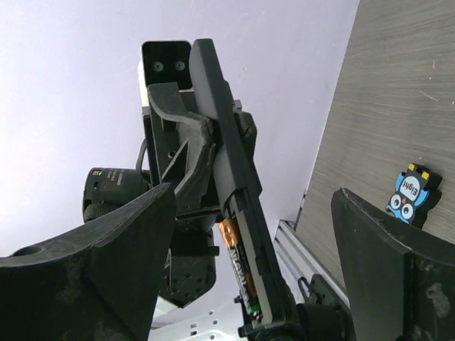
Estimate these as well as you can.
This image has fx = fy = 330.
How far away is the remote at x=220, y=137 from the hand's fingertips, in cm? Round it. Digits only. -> 3
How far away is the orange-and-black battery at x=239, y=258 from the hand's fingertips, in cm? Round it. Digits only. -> 3
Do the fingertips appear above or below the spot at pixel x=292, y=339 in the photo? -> above
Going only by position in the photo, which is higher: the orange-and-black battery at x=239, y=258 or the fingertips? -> the fingertips
